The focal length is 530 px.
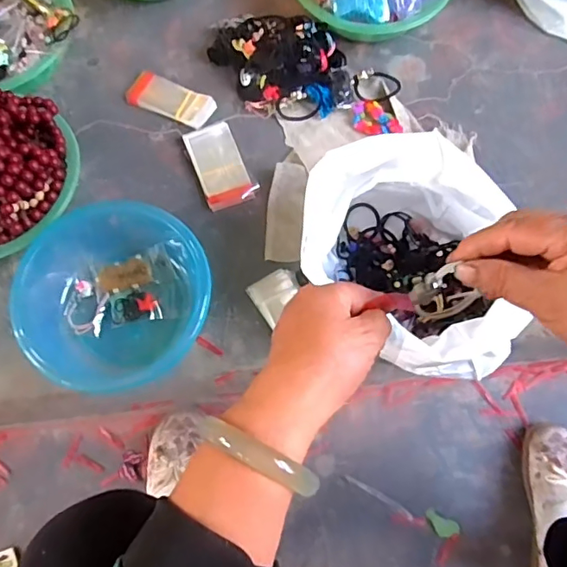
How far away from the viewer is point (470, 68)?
79.5 cm

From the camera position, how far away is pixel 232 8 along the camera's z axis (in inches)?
33.19

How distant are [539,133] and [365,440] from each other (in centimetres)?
51.0

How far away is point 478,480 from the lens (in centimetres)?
76.6

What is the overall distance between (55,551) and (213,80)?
66.3 cm

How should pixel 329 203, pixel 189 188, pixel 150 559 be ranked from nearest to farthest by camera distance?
pixel 150 559 < pixel 329 203 < pixel 189 188

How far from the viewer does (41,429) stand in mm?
818

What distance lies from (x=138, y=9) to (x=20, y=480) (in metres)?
0.76

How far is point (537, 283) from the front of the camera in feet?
0.94

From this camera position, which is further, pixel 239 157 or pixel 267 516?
pixel 239 157

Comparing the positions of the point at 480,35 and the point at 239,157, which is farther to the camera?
the point at 480,35

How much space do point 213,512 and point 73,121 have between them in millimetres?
678

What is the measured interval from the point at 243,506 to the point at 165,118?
24.62 inches

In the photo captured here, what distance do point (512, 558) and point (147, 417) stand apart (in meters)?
0.57

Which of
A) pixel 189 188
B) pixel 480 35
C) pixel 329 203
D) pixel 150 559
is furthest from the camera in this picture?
pixel 480 35

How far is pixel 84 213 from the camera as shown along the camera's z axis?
71.8 centimetres

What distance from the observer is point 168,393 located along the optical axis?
0.66 meters

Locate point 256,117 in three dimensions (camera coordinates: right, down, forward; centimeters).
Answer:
(-4.0, -24.2, 76.4)

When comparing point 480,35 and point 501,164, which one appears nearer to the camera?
point 501,164

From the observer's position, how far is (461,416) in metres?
0.80

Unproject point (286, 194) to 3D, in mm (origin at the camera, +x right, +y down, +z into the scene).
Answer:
(4, -120, 714)

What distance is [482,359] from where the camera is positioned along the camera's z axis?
24.05 inches

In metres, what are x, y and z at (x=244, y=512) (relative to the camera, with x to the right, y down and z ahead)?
(-0.020, 0.116, 0.266)
